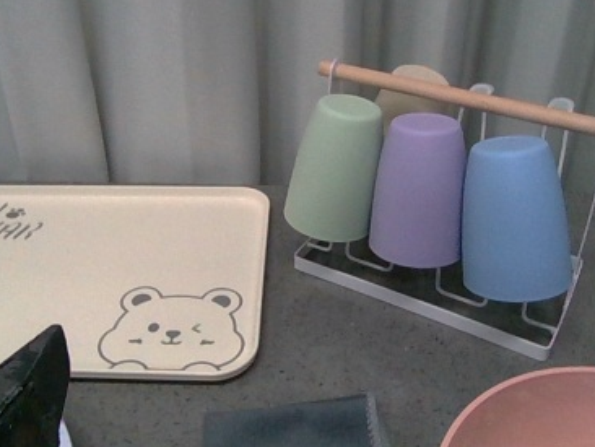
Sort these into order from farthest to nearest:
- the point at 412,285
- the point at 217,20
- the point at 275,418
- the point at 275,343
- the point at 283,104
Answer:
the point at 283,104
the point at 217,20
the point at 412,285
the point at 275,343
the point at 275,418

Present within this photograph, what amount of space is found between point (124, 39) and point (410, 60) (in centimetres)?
30.0

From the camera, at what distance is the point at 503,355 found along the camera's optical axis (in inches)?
20.37

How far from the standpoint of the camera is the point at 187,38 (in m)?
0.632

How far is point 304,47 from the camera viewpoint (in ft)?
2.187

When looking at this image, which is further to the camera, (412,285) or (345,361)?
(412,285)

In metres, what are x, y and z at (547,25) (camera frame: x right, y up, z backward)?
(0.246, 0.196, -0.640)

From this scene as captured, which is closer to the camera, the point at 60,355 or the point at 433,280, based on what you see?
the point at 60,355

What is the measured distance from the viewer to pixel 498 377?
496 mm

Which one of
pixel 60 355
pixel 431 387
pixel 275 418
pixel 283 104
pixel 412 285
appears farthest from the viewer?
pixel 283 104

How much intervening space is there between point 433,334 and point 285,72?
322 millimetres

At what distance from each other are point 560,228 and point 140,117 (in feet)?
1.457

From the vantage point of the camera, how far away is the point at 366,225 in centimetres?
54.3

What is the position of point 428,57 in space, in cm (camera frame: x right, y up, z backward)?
(13.5, 17.2, -67.0)

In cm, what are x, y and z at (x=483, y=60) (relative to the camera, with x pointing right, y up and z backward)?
(20.2, 17.7, -70.5)

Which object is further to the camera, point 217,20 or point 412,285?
point 217,20

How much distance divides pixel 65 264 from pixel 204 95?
0.728ft

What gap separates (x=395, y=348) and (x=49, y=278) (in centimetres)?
31.7

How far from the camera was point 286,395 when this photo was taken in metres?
0.478

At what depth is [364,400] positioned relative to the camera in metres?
0.445

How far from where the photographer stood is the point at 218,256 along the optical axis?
62.0 centimetres

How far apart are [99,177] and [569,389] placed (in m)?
0.555

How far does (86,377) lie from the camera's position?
483mm
